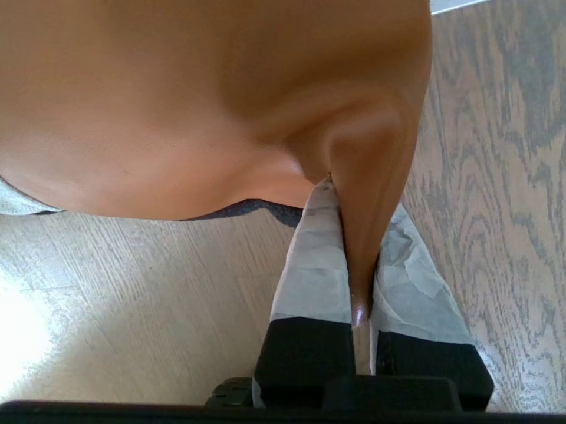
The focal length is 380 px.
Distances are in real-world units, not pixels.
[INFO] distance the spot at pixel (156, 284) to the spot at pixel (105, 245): 0.08 m
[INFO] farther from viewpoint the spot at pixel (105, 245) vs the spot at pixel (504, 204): The spot at pixel (105, 245)
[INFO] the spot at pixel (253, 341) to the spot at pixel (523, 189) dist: 0.35 m
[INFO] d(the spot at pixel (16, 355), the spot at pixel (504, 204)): 0.79 m
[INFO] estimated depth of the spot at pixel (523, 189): 0.30 m
